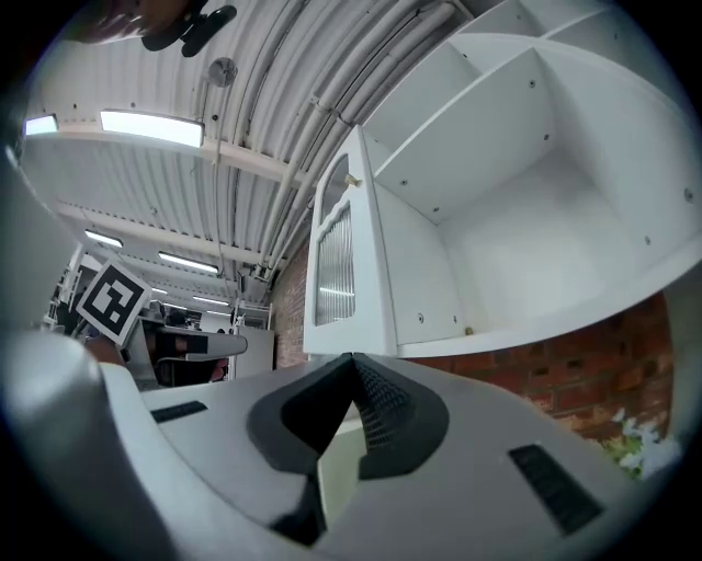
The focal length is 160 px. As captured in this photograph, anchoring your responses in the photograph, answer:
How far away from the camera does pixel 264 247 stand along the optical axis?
2119 mm

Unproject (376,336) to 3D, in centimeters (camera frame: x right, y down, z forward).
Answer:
(2.9, 7.7, 19.5)

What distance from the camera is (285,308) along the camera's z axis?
7.093 feet

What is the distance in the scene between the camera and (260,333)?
214.3 cm

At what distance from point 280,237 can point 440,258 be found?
1.975 m

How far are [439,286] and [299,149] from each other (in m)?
1.318

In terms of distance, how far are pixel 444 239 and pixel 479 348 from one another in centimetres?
36.6

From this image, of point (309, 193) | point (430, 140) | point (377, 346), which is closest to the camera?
point (377, 346)

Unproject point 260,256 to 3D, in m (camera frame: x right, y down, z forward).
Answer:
(-1.457, -0.273, 2.418)

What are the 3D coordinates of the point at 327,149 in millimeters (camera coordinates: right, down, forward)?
(-188, -921, 1052)

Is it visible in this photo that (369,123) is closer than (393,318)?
No

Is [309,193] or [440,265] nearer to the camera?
[440,265]

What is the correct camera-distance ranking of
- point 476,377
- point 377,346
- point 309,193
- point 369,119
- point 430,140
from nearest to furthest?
point 377,346 < point 430,140 < point 476,377 < point 369,119 < point 309,193

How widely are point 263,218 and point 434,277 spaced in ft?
8.229

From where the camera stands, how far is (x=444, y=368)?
397 millimetres

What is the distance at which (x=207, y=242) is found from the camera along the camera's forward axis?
236.4 cm

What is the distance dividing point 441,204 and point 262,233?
274.6 centimetres

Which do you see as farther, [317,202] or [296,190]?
[296,190]

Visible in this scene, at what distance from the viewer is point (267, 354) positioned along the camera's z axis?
2.095 metres

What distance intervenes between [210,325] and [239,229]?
3.153 m

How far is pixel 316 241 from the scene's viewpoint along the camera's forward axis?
0.481 m

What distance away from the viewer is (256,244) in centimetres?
273.3

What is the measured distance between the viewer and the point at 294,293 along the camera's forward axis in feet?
6.225
